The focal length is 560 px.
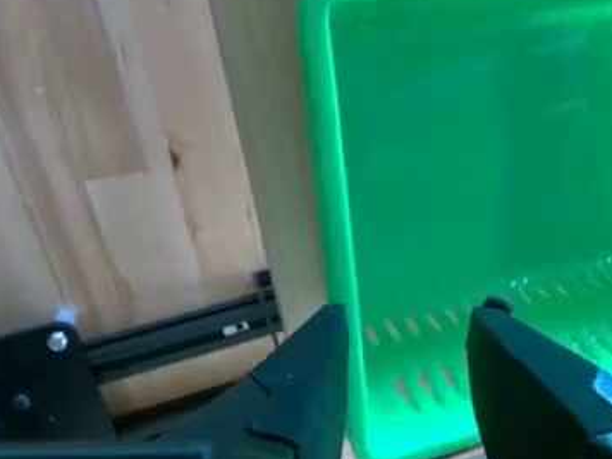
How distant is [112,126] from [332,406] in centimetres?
25.8

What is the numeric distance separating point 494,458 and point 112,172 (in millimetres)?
267

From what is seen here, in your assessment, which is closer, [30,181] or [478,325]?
[478,325]

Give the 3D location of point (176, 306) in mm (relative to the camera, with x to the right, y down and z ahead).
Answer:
(-76, 46, 340)

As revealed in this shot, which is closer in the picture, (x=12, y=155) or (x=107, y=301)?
(x=12, y=155)

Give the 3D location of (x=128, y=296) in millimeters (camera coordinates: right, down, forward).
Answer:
(-102, 39, 331)

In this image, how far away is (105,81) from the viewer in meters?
0.294

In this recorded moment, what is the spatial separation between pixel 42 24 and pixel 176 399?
220mm

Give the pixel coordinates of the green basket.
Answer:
(575, 177)

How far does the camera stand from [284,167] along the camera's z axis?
179 mm

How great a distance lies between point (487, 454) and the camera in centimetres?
9.1

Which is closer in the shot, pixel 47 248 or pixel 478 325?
pixel 478 325

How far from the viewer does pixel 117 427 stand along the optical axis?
0.340 meters

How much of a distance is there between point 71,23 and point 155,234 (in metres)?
0.116

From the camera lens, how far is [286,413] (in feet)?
0.209

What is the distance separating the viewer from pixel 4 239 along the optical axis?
30.6 cm

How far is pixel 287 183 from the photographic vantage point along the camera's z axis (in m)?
0.180

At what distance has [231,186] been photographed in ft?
1.070
